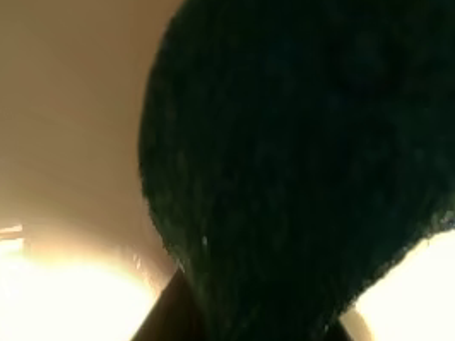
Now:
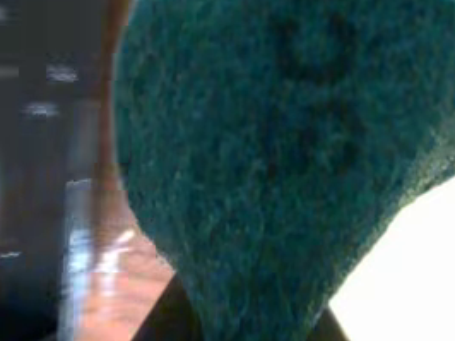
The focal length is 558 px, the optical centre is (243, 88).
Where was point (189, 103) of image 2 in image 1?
moved
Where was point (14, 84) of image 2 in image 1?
out of view
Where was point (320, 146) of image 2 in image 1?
moved
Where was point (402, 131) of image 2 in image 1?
moved
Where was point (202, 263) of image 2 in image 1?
on the gripper
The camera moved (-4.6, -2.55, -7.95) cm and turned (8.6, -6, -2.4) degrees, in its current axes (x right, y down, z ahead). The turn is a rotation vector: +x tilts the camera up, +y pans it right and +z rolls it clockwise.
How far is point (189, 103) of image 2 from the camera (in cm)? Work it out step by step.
Match in image 1: it moved, so can't triangulate
Estimated depth ≈ 7.9 cm
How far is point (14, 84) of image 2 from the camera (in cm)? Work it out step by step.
Match in image 1: out of view, so can't triangulate
Estimated depth ≈ 15.7 cm
